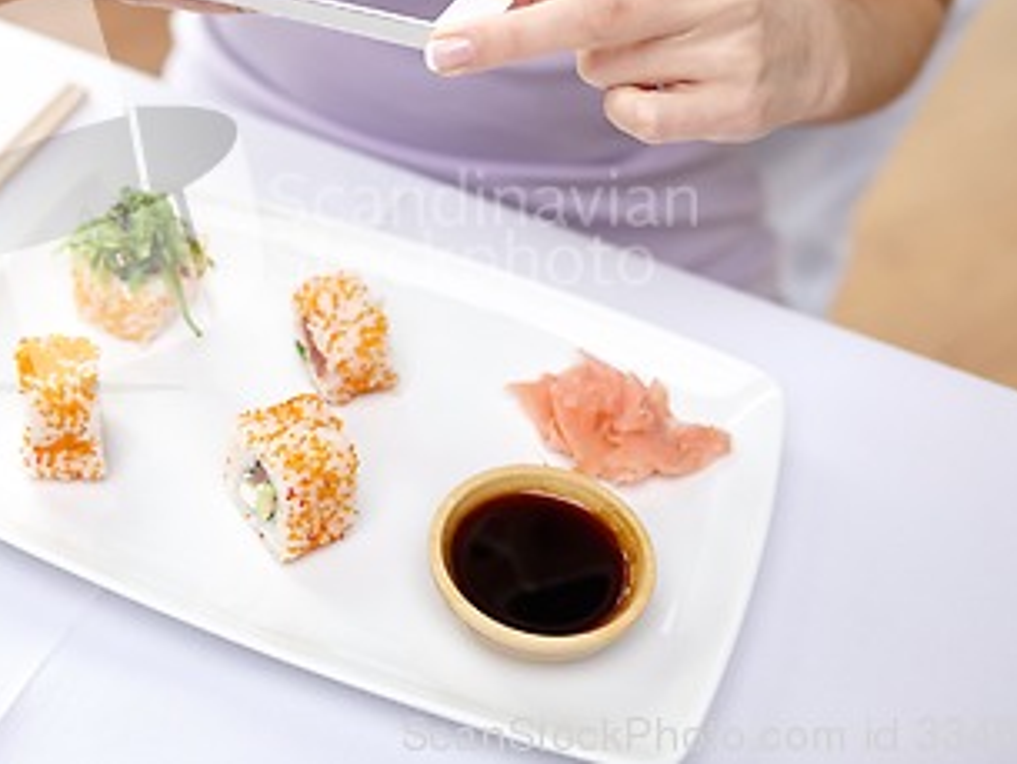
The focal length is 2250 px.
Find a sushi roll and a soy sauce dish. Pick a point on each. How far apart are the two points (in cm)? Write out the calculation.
Sushi roll: at (295, 475), depth ≈ 70.0 cm
Soy sauce dish: at (541, 562), depth ≈ 71.3 cm
Gap across the image ≈ 8.4 cm
Depth gap = 71.3 − 70.0 = 1.3 cm
Straight-line distance = √(gap across the image² + depth gap²) = √(8.4² + 1.3²) = 8.5 cm
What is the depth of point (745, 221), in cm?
94.1
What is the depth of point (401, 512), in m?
0.73
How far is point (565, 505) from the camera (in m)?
0.72
